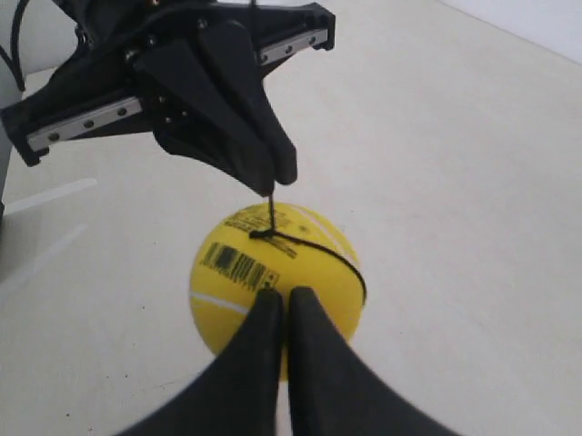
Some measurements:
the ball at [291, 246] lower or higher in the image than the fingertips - higher
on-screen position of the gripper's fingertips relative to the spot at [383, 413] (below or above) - above
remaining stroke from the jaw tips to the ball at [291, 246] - 0.2 inches
